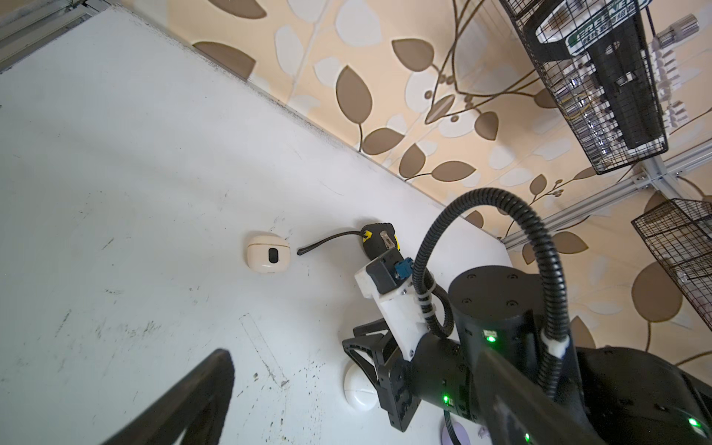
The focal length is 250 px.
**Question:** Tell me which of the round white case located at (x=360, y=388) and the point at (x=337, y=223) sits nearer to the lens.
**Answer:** the round white case located at (x=360, y=388)

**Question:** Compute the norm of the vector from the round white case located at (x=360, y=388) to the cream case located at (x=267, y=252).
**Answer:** 19.5 cm

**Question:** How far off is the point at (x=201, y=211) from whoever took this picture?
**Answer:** 30.5 cm

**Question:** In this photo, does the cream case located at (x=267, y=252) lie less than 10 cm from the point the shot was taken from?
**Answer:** no

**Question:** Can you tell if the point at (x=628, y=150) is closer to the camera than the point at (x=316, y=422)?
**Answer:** no

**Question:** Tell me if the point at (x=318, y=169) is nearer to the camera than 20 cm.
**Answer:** no

